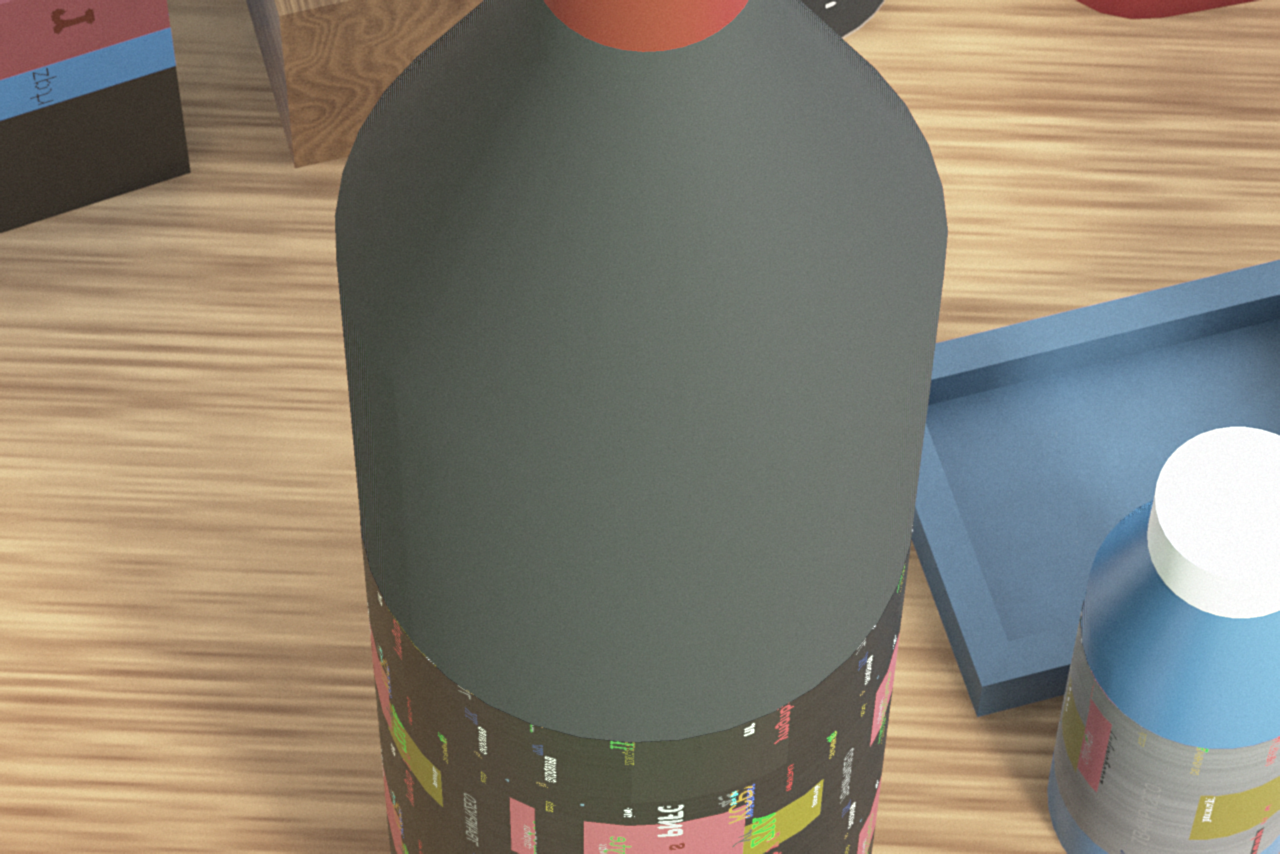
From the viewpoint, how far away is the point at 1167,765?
2.554 ft

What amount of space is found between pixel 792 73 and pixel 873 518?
86 mm

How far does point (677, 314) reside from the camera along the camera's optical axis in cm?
59.1

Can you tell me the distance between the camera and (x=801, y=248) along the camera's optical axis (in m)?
0.595

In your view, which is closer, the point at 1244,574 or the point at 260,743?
the point at 1244,574

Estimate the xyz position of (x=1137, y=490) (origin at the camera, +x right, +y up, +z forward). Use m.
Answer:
(0.099, -0.013, 0.871)

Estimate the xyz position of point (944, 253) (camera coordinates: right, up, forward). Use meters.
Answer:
(0.043, 0.025, 0.625)

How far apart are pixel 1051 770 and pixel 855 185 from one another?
25.6 centimetres

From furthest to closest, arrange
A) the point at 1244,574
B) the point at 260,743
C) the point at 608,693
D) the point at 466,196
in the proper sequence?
the point at 260,743
the point at 1244,574
the point at 608,693
the point at 466,196

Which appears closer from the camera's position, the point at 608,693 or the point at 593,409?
the point at 593,409

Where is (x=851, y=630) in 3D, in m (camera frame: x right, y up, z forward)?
(0.032, -0.031, 0.672)

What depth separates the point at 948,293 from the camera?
0.898 m

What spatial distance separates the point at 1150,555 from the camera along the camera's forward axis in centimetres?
75.2

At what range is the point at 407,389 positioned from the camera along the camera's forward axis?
61.2 cm

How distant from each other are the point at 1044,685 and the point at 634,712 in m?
0.198

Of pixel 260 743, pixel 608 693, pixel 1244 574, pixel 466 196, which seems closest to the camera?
pixel 466 196

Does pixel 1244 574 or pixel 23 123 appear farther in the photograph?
pixel 23 123

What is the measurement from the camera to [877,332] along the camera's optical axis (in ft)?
2.002

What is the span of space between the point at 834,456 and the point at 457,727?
4.01 inches

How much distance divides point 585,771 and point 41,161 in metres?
0.258

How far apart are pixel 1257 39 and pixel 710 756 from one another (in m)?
0.310

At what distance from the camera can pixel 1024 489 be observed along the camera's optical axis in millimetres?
871

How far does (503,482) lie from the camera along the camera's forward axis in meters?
0.613
